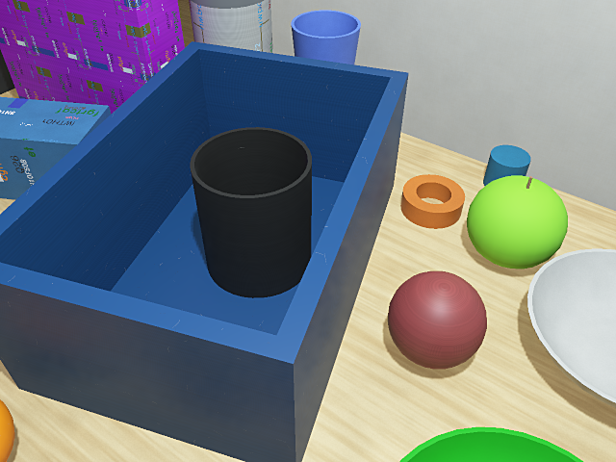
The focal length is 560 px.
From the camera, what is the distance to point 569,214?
51.6 centimetres

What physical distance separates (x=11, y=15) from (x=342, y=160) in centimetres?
34.1

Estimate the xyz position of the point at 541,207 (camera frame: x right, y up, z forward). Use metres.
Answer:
(0.176, 0.018, 0.419)

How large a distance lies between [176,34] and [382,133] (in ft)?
0.772

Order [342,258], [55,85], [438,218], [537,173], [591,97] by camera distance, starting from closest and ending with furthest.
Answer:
1. [342,258]
2. [438,218]
3. [55,85]
4. [591,97]
5. [537,173]

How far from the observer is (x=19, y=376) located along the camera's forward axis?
0.366 meters

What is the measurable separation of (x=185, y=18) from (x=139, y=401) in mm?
2682

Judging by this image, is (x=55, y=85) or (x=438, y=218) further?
(x=55, y=85)

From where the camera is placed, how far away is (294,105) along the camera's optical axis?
0.506 m

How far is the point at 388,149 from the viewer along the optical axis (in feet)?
1.441

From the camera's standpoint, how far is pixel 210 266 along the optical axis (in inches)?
17.34

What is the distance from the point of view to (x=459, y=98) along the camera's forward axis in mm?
859

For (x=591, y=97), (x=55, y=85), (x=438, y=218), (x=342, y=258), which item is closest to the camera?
(x=342, y=258)

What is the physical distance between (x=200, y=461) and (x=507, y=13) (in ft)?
2.228

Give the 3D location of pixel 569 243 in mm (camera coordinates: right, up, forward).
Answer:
(229, -11, 487)

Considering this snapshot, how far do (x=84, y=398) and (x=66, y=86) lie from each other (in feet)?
1.094

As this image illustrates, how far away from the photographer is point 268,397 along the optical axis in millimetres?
282

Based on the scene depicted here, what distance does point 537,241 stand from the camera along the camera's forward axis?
0.419m

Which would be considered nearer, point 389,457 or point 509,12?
point 389,457

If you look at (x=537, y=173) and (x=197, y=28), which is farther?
(x=537, y=173)

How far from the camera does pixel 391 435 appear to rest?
35.6cm

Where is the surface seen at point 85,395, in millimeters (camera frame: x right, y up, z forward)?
(-141, -104, 352)

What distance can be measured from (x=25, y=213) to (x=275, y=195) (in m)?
0.153
